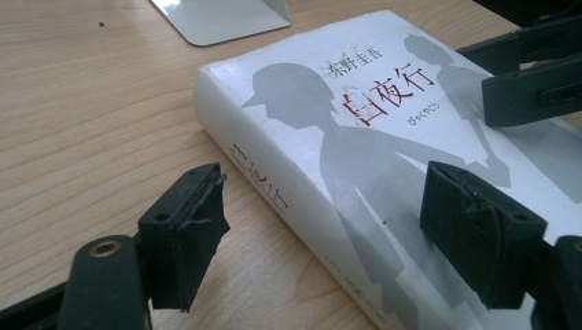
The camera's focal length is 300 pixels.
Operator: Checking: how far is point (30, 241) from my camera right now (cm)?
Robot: 11.2 cm
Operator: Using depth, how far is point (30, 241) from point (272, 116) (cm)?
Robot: 10.4 cm
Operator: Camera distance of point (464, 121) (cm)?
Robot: 13.4 cm
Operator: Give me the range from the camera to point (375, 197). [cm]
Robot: 9.8 cm
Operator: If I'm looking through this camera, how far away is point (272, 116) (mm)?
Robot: 119 mm
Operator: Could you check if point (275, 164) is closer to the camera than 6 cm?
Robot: No
